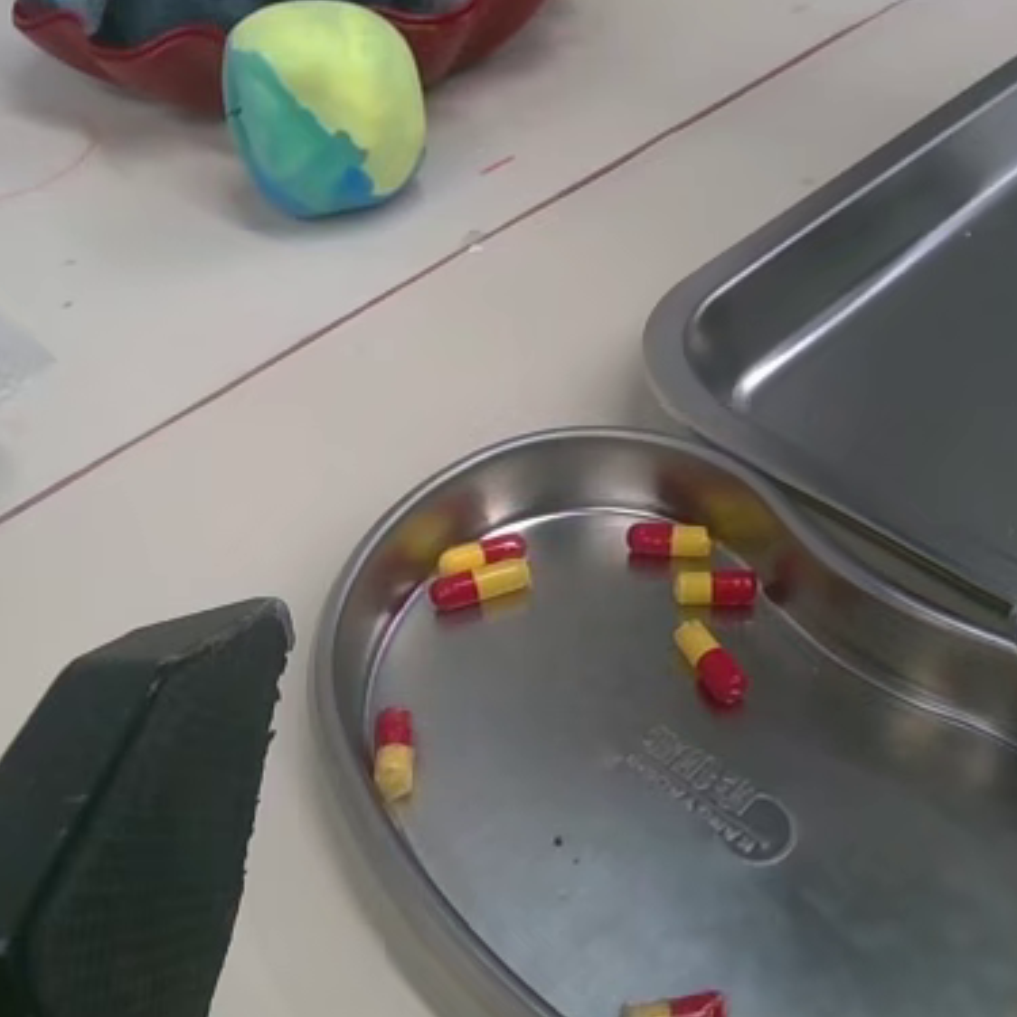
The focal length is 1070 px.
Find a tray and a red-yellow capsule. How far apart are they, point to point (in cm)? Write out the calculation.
Tray: at (839, 852), depth ≈ 19.4 cm
Red-yellow capsule: at (459, 589), depth ≈ 24.0 cm
Difference in the image plane ≈ 8.7 cm
Depth difference = 24.0 - 19.4 = 4.6 cm
Straight-line distance = √(difference in the image plane² + depth difference²) = √(8.7² + 4.6²) = 9.8 cm
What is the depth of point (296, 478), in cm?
27.3
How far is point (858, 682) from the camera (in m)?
0.219
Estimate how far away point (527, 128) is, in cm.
40.5
